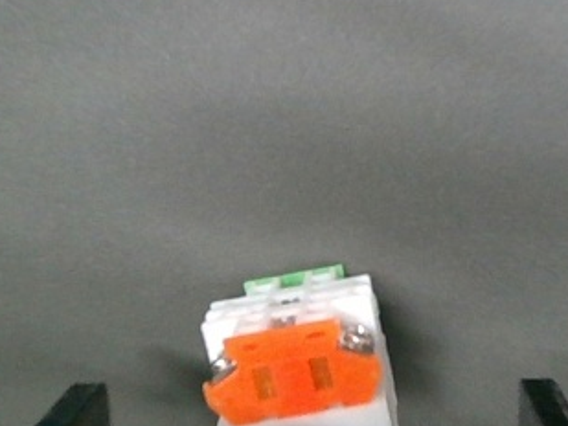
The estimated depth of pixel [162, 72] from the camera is 16 cm.
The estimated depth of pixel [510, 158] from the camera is 16 cm.
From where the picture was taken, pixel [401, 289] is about 17 cm away.
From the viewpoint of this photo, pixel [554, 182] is 16 cm away.
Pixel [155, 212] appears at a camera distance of 17 cm.
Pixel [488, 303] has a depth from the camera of 17 cm.
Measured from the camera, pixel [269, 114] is 16 cm away.
